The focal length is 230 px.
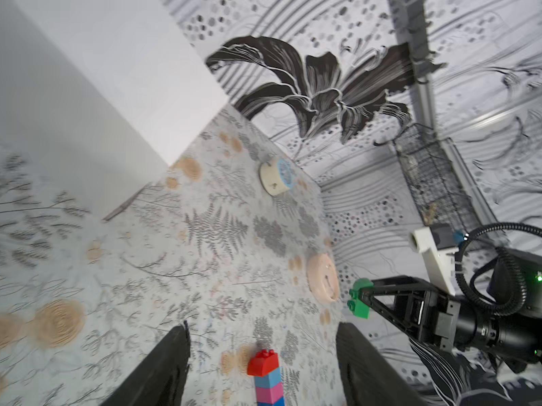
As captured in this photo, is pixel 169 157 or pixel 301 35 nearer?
pixel 169 157

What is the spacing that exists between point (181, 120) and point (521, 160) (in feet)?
3.176

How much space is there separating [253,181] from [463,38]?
1.856 ft

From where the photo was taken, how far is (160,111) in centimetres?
18.8

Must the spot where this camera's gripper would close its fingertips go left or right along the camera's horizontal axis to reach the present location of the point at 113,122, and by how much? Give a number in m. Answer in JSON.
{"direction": "left", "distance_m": 0.118}

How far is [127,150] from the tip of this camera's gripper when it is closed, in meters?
0.172

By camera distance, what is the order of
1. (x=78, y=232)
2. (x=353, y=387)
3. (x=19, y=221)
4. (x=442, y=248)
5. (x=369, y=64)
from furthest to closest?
(x=369, y=64) → (x=442, y=248) → (x=78, y=232) → (x=19, y=221) → (x=353, y=387)

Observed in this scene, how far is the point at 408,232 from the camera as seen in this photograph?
2.733 ft

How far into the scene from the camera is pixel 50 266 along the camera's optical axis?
8.12 inches

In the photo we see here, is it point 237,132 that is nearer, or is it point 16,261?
point 16,261

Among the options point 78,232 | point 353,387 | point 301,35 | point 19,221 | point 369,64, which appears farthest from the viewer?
point 369,64

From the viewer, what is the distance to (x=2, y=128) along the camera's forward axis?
203 millimetres

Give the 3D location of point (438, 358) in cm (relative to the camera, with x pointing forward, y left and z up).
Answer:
(71.5, -50.1, -44.0)

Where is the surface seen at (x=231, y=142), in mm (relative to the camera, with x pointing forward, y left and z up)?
(517, 91, 129)

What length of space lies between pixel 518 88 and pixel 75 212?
106.6cm

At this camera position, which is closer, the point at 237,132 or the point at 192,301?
the point at 192,301

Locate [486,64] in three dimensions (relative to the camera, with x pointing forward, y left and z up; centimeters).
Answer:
(60.9, -54.1, 32.8)

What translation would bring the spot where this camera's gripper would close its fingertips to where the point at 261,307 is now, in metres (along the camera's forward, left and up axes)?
(0.338, 0.014, -0.135)

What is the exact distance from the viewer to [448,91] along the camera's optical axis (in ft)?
2.198

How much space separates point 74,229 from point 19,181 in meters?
0.062

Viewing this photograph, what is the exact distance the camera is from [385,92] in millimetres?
671

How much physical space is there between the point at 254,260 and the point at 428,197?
26.05 inches

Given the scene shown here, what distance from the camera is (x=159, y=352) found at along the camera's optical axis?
0.073 metres

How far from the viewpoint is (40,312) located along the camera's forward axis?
192 millimetres

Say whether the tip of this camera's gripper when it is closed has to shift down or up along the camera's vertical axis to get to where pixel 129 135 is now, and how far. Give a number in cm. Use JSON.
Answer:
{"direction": "up", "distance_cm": 10.1}

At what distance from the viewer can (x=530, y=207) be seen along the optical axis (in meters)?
0.686

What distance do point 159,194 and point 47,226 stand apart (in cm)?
13.0
